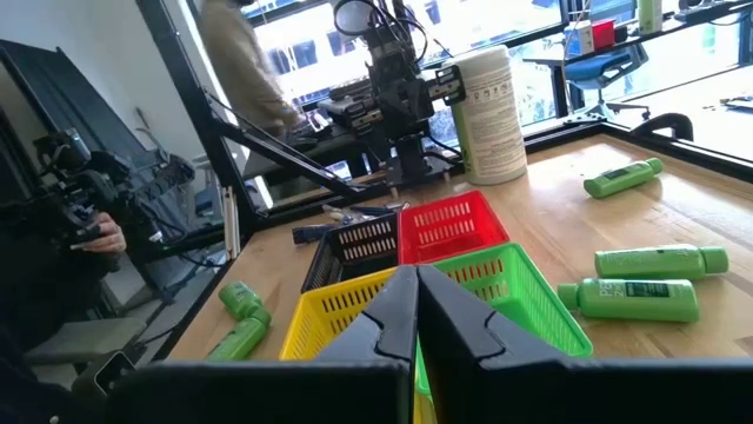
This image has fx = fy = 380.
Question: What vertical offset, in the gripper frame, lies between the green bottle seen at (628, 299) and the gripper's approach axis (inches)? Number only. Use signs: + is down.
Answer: 4.6

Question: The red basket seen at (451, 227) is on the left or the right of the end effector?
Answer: right

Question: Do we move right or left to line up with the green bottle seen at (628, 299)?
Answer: right

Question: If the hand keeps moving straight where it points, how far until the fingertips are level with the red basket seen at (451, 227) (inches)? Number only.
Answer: 15.0

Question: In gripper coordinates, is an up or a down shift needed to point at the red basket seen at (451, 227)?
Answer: down

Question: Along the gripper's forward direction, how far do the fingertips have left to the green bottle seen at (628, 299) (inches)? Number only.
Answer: 6.5

